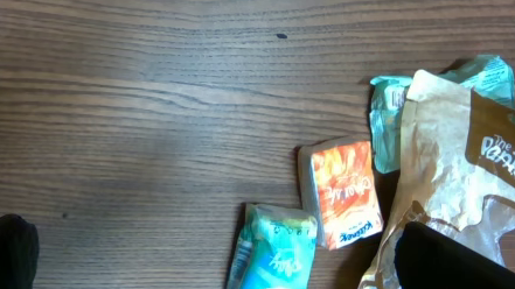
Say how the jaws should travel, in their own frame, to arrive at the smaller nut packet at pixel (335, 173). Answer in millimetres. The TCP reaches the smaller nut packet at pixel (335, 173) after a tool-frame translation of 89 millimetres to the right, 95 millimetres down and 157 millimetres forward.
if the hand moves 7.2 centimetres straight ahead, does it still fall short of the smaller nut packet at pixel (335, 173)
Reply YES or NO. YES
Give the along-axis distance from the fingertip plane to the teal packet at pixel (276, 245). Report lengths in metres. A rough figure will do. Approx. 0.12 metres.
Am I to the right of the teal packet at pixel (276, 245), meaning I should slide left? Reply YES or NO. NO
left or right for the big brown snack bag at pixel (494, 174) right
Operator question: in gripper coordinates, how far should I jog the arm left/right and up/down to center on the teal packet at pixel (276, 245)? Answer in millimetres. Aligning the claw with the teal packet at pixel (276, 245) in the tool frame takes 43 millimetres to the right and 128 millimetres down.
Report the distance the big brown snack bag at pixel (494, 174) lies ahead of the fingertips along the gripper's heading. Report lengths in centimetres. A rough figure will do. 14 centimetres in the pointing direction.
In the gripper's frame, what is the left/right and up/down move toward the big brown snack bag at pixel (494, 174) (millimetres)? Shift 192 millimetres to the right and 84 millimetres down.
